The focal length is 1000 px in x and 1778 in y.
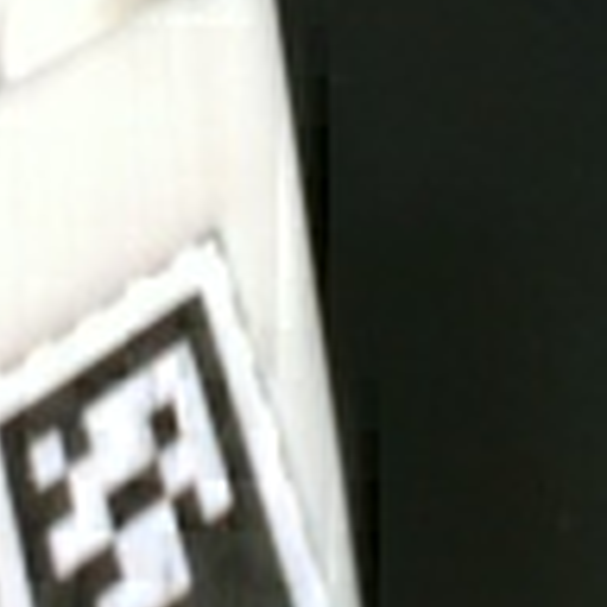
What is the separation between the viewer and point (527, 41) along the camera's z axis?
0.150m

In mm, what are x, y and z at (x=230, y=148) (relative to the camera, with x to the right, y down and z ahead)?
(-7, -9, 97)

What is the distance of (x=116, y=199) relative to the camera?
9.5cm

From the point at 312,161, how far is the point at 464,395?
2.8 centimetres

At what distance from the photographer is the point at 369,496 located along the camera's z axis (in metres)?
0.125

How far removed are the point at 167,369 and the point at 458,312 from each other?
0.056 m

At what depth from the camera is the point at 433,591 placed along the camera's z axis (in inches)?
4.78

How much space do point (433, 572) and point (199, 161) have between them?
0.045m

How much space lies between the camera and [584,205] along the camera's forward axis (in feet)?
0.464

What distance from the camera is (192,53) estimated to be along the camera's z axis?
0.101 m

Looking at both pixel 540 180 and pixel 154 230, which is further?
pixel 540 180

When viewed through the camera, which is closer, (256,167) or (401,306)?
(256,167)

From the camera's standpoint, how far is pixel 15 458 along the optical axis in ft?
0.281

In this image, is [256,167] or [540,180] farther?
[540,180]

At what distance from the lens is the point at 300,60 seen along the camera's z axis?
14.6 cm

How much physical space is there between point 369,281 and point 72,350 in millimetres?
54

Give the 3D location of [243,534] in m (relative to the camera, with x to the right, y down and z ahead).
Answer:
(-0.005, 0.011, 0.084)

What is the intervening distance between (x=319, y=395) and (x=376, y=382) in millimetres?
42

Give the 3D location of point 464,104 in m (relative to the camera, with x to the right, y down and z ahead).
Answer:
(0.023, -0.016, 0.146)

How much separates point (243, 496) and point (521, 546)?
0.166 feet

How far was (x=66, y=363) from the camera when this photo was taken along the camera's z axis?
89mm
